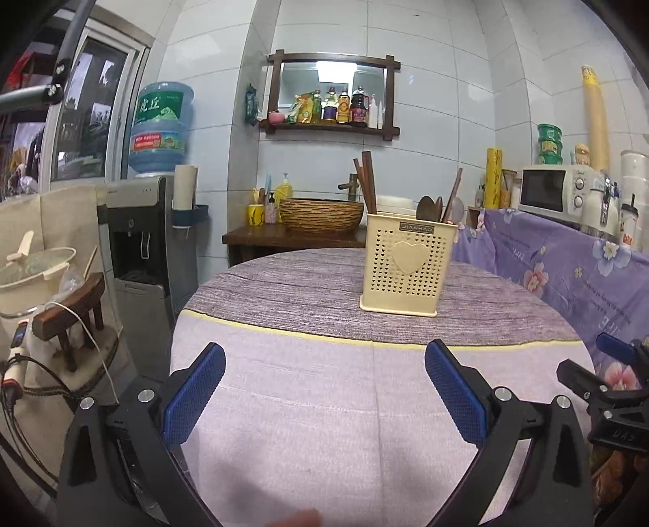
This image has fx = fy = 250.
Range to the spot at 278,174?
Roughly 131.7 cm
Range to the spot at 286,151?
Roughly 127.6 cm
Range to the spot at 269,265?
Roughly 58.8 cm
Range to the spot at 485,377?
Roughly 23.4 cm
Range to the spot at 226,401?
Roughly 19.8 cm
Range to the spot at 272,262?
Roughly 60.5 cm
